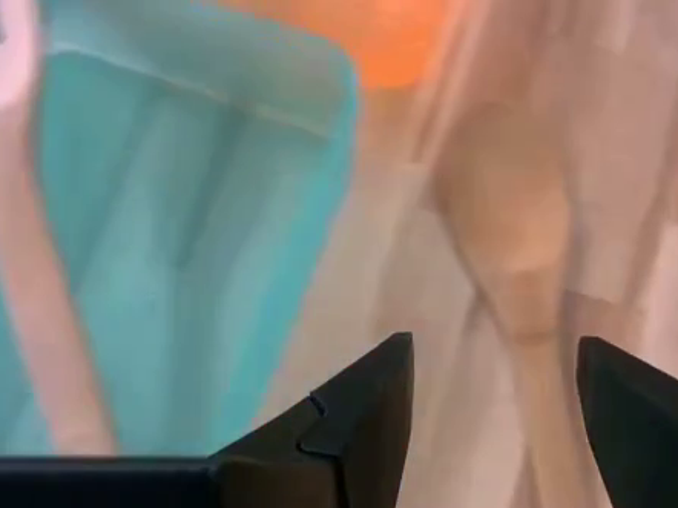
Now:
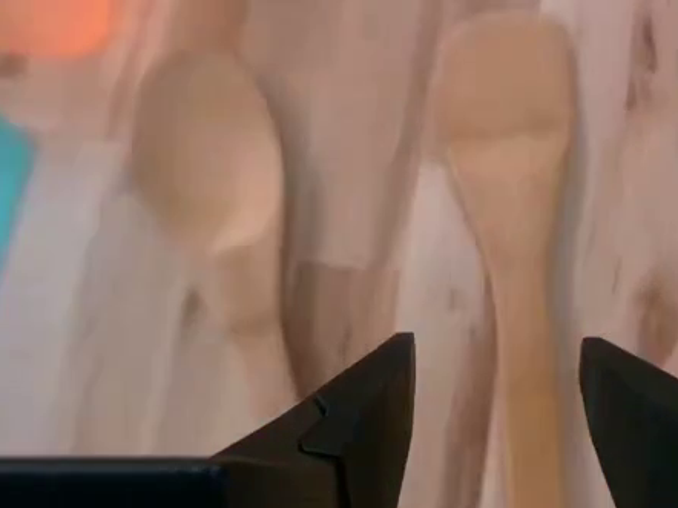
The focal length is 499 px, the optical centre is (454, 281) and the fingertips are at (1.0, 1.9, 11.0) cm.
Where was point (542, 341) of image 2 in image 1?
out of view
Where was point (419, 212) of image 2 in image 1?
[663, 264]
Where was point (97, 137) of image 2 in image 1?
[405, 158]
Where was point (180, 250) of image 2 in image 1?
[476, 267]
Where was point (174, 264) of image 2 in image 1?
[465, 277]
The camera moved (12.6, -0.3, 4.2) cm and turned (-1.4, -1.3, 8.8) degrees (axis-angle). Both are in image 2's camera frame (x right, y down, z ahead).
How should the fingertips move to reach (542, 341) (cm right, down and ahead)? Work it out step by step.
Match in image 1: out of view, so can't triangulate
Estimated depth ≈ 20.2 cm
Right of the camera = (x − centre x) × depth / focal length = (542 − 454) × 20.2 / 499 = 3.6 cm
Down from the camera = (y − centre y) × depth / focal length = (341 − 281) × 20.2 / 499 = 2.4 cm
Offset = (right, down, depth) − fingertips = (3.6, 2.4, 20.2) − (1.0, 1.9, 11.0) = (2.6, 0.5, 9.2) cm
If I closed now, would that point be between the fingertips? no
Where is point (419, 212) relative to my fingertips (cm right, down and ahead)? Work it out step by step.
Match in image 1: (663, 264)
Lens distortion: small
Without the rotation = (663, 264) rotated by (1.4, 1.3, -8.8) degrees = (671, 219)
Disparity in x = 671 − 419 = 252 px
Pixels from centre = 671 − 454 = 217 px
Depth = (focal length × move right − pixels from centre × move ahead) / disparity = (499 × 12.6 − 217 × 4.2) / 252 = (6287.4 − 911.4) / 252 = 5376 / 252 = 21.3 cm
Right of the camera = (x − centre x) × depth / focal length = (419 − 454) × 21.3 / 499 = -1.5 cm
Down from the camera = (y − centre y) × depth / focal length = (212 − 281) × 21.3 / 499 = -2.9 cm
Offset = (right, down, depth) − fingertips = (-1.5, -2.9, 21.3) − (1.0, 1.9, 11.0) = (-2.5, -4.8, 10.3) cm
If I closed now, would that point be between the fingertips? no
